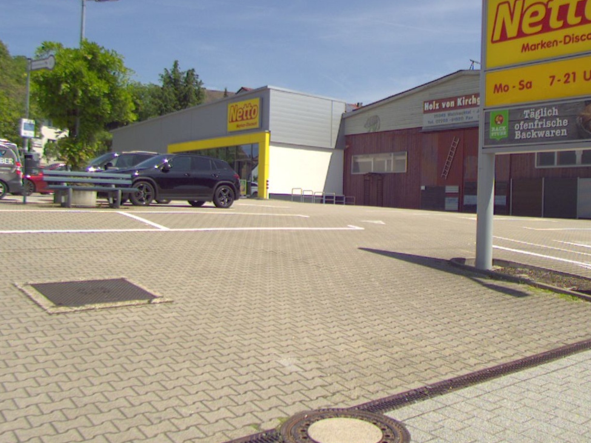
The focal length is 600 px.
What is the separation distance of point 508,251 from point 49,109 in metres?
11.1

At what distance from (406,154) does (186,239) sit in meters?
28.9

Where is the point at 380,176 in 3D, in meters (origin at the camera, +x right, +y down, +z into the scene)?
(5.57, -2.81, 38.97)

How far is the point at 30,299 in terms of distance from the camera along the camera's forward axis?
19.6 ft

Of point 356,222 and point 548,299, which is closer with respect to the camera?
point 548,299

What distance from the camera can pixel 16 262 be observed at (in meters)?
7.64

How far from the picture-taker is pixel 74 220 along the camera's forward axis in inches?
436

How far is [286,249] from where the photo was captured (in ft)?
32.7

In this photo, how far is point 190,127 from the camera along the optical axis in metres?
46.0

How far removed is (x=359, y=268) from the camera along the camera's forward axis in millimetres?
8818

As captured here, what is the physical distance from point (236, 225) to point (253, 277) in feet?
15.2

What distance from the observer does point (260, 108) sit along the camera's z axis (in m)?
38.4

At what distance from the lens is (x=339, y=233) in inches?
493

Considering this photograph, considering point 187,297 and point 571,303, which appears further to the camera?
point 571,303

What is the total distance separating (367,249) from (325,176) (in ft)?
99.3

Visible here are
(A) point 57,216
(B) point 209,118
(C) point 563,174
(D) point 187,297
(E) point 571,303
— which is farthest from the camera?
(B) point 209,118

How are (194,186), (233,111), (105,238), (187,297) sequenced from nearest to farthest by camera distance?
1. (187,297)
2. (105,238)
3. (194,186)
4. (233,111)

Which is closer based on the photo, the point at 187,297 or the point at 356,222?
the point at 187,297

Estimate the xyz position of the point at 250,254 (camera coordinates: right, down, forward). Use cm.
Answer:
(-68, 48, 940)

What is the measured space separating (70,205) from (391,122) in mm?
27239

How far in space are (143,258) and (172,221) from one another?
11.9 ft

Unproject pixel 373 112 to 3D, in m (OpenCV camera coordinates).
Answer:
(5.17, -6.94, 39.39)

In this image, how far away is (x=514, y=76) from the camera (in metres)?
9.64
